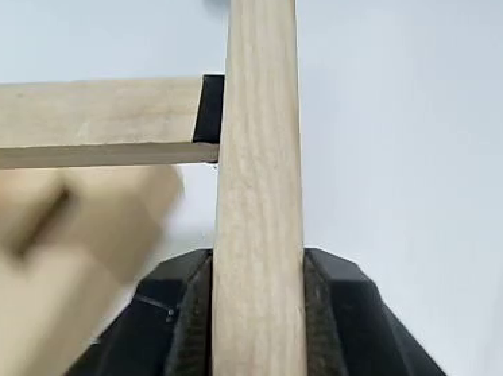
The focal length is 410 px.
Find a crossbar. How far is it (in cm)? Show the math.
Location: (19, 124)
Opposite edges: (25, 84), (28, 167)
Size in the image = sqrt((28 - 25)^2 + (167 - 84)^2) = 83 px
Real size: about 2.5 cm
Distance = focal length * real size / size in the image = 410 * 2.5 / 83 = 12.3 cm
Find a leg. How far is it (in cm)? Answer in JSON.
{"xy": [259, 86], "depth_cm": 10.9}
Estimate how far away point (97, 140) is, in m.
0.12
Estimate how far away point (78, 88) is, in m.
0.12
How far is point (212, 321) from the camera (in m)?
0.09
